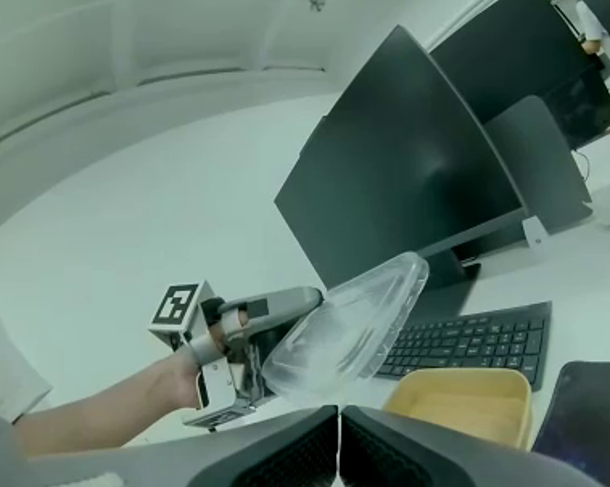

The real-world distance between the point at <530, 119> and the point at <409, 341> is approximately 43.4 cm.
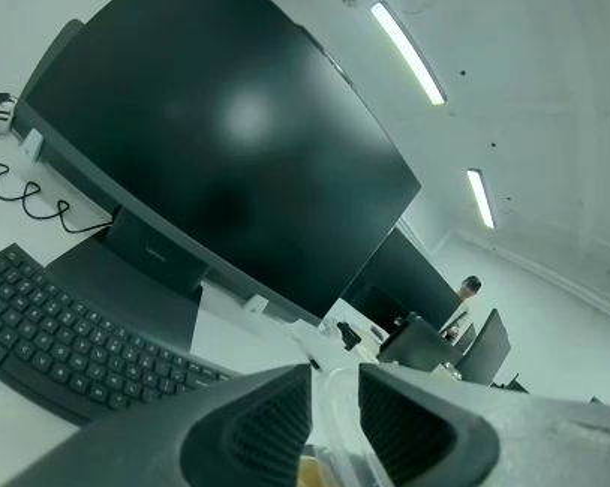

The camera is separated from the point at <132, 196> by 23.1 cm.
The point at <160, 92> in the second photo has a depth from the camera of 21.2 cm.
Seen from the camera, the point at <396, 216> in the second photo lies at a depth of 36.8 cm.
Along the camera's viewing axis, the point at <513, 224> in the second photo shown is 274.1 cm out.
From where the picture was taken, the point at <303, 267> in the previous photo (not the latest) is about 184.7 cm away.
